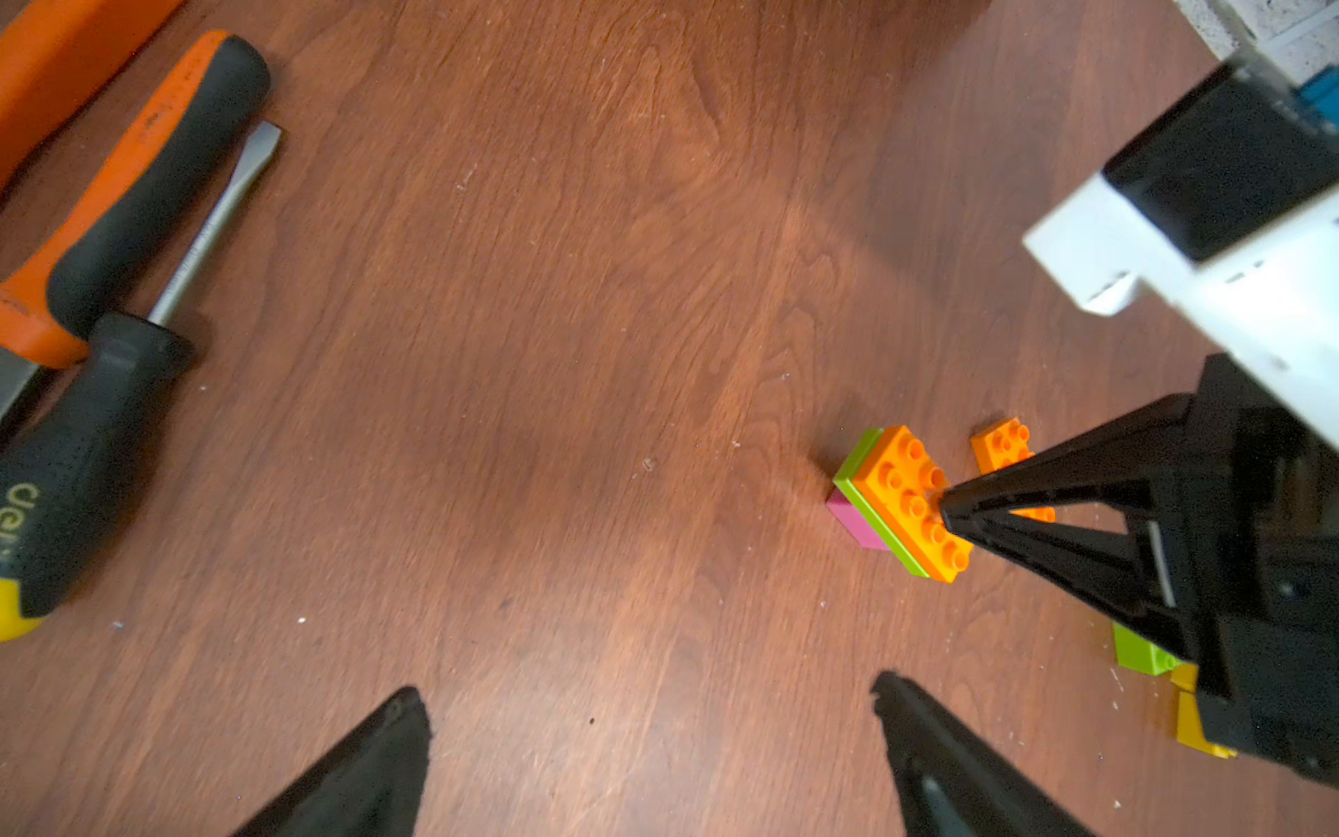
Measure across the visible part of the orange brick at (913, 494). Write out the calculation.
True span ≈ 6.7 cm
Edges: (874, 447), (968, 562)
Apparent span = √((968 − 874)² + (562 − 447)²) = 149 px
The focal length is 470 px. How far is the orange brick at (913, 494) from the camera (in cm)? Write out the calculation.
Depth = focal length × true span ÷ apparent span = 470 × 6.7 ÷ 149 = 21.1 cm
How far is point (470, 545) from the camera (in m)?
0.18
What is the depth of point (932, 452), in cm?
26.2
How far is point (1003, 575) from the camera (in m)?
0.27
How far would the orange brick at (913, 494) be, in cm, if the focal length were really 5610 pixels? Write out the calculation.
Depth = focal length × true span ÷ apparent span = 5610 × 6.7 ÷ 149 = 252.3 cm
